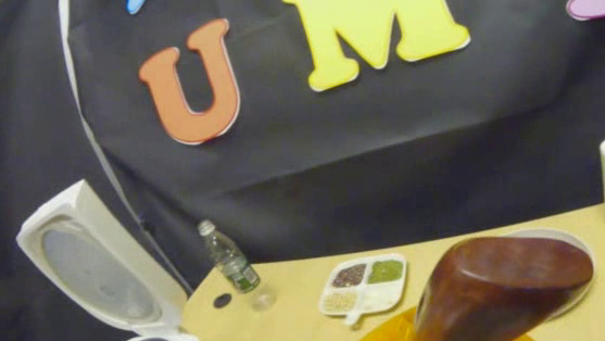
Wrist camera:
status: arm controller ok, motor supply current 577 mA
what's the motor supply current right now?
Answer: the motor supply current is 577 mA.
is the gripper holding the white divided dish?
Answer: no, the divided dish is just sitting on the table.
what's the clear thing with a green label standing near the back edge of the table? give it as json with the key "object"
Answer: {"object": "bottle"}
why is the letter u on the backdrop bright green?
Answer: it's orange, not green
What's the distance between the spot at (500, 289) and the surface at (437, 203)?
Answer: 73.2 cm.
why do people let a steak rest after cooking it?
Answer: resting helps the meat hold on to its juices when you cut it.
